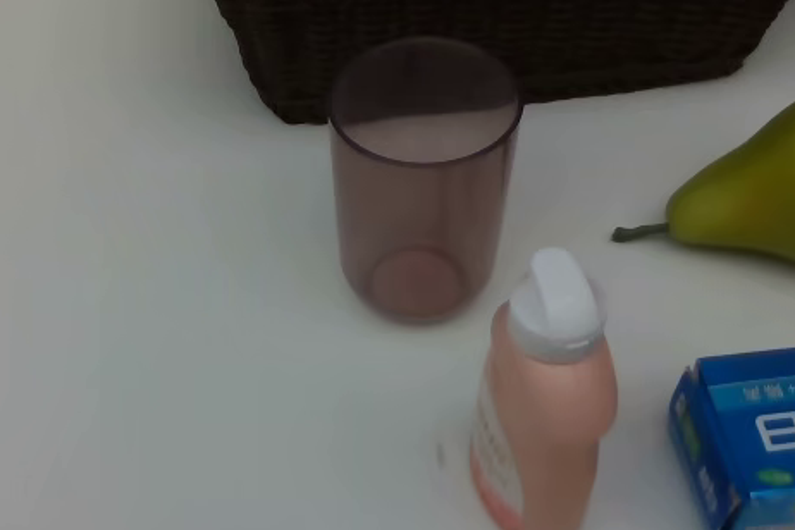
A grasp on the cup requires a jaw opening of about 5.3 cm.
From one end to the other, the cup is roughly 9.0 cm.
